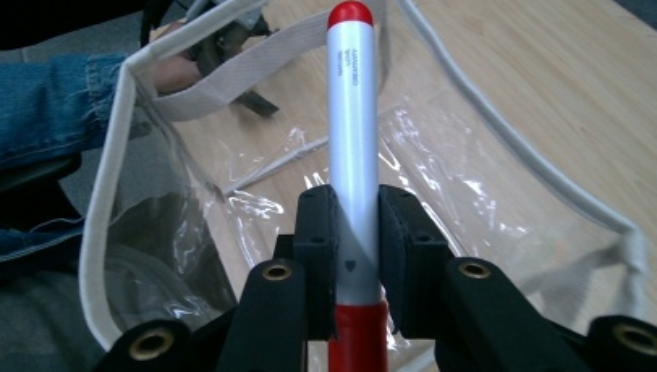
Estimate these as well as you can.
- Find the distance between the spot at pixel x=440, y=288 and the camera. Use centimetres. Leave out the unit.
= 7.9
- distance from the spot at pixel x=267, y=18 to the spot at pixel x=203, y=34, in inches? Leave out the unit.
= 13.1
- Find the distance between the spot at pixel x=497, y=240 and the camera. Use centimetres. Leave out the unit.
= 34.6
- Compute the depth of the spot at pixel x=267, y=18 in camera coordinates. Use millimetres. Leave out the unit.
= 500
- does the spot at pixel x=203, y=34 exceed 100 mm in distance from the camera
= yes
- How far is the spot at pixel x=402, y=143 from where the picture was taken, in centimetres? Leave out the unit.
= 39.9
